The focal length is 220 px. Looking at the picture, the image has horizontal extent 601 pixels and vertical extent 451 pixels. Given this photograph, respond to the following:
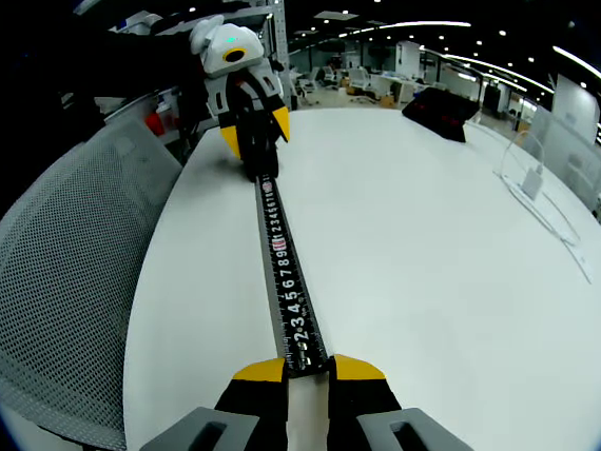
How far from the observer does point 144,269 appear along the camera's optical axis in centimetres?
18.4

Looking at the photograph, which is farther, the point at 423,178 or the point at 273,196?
the point at 423,178

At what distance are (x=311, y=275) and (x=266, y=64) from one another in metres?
0.271

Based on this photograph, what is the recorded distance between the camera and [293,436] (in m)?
0.083

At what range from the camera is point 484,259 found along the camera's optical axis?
16.4 centimetres

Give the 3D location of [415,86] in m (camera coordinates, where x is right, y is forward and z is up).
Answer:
(2.226, 3.381, 2.837)

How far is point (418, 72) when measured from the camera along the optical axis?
139.00 inches

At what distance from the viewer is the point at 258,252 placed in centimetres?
19.1

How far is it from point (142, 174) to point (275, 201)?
0.225 meters

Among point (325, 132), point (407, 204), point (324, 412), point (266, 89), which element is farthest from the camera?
point (325, 132)

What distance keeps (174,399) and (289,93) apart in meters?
1.166

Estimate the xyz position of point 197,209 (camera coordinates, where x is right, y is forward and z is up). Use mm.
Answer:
(-125, 251, 22)

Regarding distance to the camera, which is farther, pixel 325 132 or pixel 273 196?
pixel 325 132

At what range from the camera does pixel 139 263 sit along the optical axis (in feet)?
0.693

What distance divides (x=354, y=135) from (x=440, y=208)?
240 mm

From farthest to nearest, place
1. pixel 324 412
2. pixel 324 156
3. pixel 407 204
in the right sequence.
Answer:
pixel 324 156, pixel 407 204, pixel 324 412

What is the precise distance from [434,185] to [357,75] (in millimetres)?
4351

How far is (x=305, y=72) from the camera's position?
161.63 inches

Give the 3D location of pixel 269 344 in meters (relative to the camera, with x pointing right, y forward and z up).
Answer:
(-0.021, 0.130, -0.077)

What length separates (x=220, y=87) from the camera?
0.821ft

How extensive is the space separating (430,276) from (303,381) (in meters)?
0.129

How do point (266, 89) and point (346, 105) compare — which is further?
point (346, 105)

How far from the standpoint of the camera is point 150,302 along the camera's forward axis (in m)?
0.155
